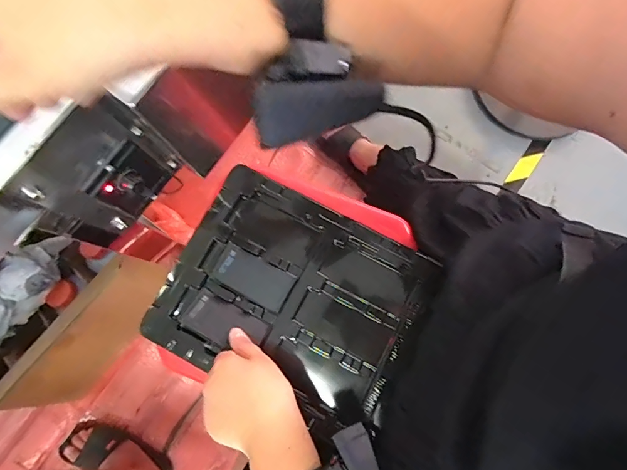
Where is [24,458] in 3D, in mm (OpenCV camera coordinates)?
(-639, 495, 916)

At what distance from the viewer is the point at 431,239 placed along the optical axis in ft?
1.66

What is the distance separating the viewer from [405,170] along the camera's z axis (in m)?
0.76

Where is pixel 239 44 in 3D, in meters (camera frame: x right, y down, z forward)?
(-0.036, -0.094, 0.200)

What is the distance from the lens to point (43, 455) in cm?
91.4

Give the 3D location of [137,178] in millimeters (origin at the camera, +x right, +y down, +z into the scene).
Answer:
(-167, -53, 389)

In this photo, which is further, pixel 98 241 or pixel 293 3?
pixel 98 241

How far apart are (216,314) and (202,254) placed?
0.07 meters

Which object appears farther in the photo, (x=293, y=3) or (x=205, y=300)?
(x=205, y=300)

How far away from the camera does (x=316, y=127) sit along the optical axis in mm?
213

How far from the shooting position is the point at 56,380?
77.9 cm

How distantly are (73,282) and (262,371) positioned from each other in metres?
0.56

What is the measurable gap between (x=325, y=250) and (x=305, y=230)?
0.103 feet

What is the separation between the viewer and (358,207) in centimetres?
55.7

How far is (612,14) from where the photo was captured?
0.17m

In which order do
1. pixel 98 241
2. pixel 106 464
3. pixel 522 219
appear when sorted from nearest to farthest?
1. pixel 98 241
2. pixel 522 219
3. pixel 106 464

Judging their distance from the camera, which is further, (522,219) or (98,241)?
(522,219)

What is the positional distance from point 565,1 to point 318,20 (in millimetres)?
114

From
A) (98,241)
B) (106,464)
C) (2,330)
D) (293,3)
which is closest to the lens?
(293,3)

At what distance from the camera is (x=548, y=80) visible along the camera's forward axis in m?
0.20

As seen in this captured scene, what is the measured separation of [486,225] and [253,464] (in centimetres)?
34.8

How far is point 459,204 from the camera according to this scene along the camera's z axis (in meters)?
0.52

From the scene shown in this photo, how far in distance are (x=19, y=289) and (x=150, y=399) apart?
434 millimetres
